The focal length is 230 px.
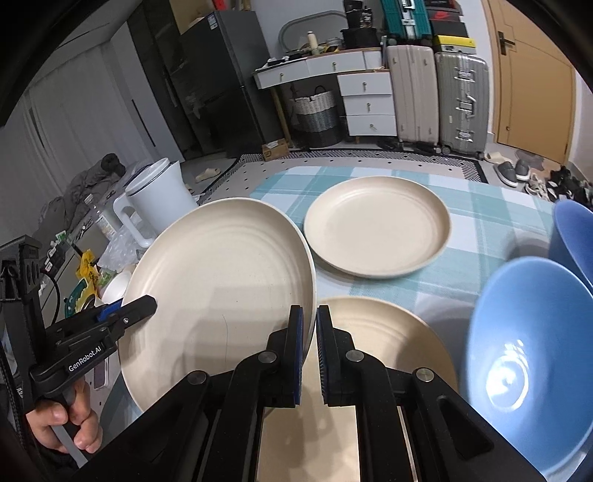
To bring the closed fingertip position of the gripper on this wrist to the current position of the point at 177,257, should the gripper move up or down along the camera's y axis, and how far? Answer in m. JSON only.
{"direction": "up", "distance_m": 0.036}

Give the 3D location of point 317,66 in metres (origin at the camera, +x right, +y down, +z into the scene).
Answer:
(0.072, -1.391, 1.236)

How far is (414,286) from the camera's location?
0.815 ft

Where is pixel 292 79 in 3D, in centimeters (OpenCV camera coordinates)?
(-11.4, -138.1, 137.2)

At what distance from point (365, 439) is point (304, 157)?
187.7 cm

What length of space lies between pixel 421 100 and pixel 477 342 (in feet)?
5.490

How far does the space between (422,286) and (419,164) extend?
4.470 ft

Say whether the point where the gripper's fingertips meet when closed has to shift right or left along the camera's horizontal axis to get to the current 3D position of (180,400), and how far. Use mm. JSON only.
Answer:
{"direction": "left", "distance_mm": 41}

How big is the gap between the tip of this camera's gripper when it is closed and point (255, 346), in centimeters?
5.0

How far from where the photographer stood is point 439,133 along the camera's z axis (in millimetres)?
1283

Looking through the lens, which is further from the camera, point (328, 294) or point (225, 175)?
point (225, 175)

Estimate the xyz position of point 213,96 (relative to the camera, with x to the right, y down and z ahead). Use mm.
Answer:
(-908, -1550, 1655)

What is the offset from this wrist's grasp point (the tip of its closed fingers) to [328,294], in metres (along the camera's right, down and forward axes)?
(0.025, 0.009, 0.145)

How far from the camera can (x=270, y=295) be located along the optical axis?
0.549 feet

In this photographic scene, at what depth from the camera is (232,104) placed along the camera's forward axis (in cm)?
167.1

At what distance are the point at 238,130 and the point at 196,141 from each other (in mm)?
872

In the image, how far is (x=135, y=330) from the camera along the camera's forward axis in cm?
16.5

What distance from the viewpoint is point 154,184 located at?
0.420 m

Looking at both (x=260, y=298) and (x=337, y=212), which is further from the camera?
(x=337, y=212)

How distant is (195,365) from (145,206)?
46.8cm

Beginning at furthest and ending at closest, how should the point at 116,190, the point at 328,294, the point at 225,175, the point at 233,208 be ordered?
the point at 225,175 → the point at 116,190 → the point at 328,294 → the point at 233,208

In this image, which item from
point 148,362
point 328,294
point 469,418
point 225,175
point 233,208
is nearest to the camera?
point 469,418

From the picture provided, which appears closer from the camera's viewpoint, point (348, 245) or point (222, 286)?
point (222, 286)

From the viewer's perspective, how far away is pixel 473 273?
0.768ft

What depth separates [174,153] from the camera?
254.4cm

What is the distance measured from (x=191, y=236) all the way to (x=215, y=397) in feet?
0.654

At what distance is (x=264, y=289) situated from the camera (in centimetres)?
17.2
